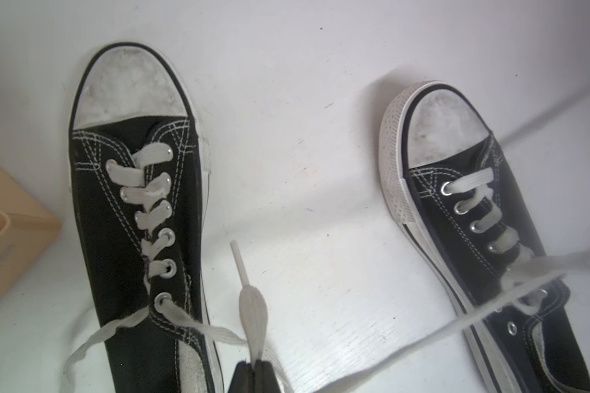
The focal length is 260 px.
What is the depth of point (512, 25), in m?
0.228
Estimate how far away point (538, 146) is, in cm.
22.3
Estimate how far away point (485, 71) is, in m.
0.222
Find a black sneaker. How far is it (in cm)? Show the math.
Pixel: (137, 152)
Opposite edges: (84, 256), (200, 248)
Size in the image = √((200 − 84)² + (256 − 248)²) = 116 px
Physical size ≈ 7.1 cm
Depth = focal length × physical size ÷ size in the image = 260 × 7.1 ÷ 116 = 15.9 cm
